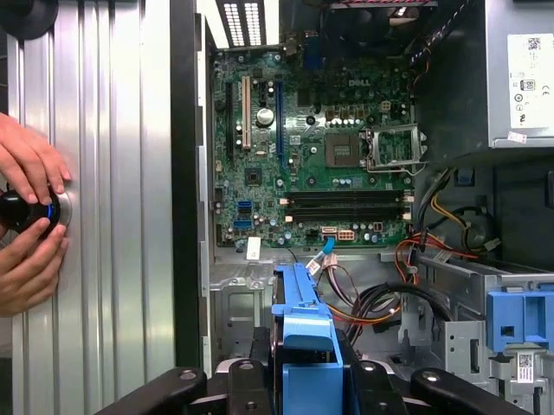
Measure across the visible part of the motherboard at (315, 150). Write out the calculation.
Physical span ~ 21.9 cm
Endpoints: (315, 67), (315, 245)
Span in the image = 245 - 67 = 178 px
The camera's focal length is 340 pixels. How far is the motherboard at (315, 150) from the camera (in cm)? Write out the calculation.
Depth = focal length * physical span / span in the image = 340 * 21.9 / 178 = 41.8 cm
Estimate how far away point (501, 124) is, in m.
0.280
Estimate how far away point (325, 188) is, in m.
0.421
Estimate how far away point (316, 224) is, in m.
0.419
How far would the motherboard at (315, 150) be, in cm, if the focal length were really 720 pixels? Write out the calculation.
Depth = focal length * physical span / span in the image = 720 * 21.9 / 178 = 88.6 cm
